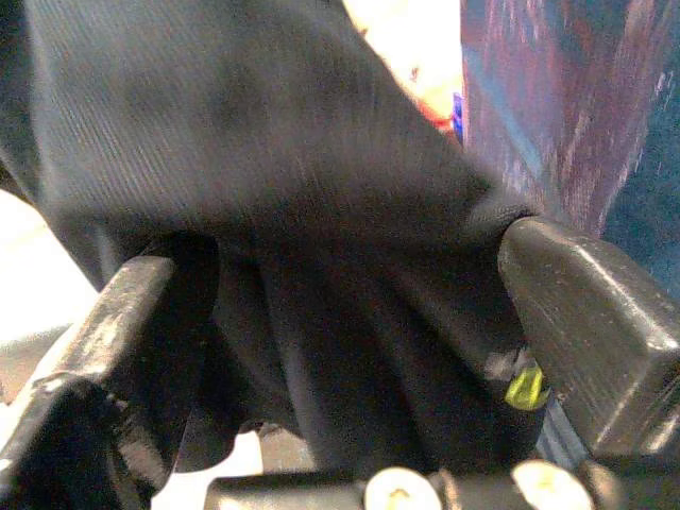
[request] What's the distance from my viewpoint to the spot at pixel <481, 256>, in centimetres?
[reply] 10.0 cm
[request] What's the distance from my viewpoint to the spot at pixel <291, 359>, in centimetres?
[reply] 11.8 cm
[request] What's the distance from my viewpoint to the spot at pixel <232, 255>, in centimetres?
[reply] 9.7 cm
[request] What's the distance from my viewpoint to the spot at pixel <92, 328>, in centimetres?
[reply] 6.0 cm
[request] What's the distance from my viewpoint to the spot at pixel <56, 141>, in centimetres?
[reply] 7.7 cm
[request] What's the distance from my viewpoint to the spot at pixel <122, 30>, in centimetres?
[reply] 7.2 cm
